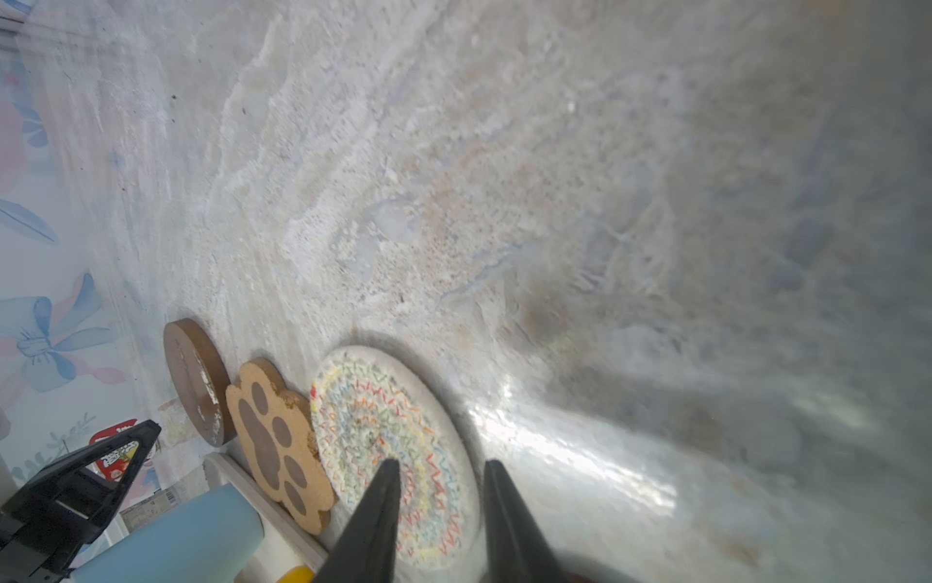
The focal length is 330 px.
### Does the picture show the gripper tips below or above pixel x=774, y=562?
The gripper tips appear above pixel x=774, y=562 in the picture.

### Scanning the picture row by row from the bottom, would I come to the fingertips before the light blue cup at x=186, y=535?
No.

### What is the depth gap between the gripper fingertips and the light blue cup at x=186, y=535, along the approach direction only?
The approach depth from the fingertips to the light blue cup at x=186, y=535 is about 8.9 centimeters.

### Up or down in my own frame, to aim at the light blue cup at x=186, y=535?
In the wrist camera frame, the gripper points at the light blue cup at x=186, y=535 by going down.

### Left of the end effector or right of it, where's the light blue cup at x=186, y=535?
Compared with the jaws, the light blue cup at x=186, y=535 is off to the left.

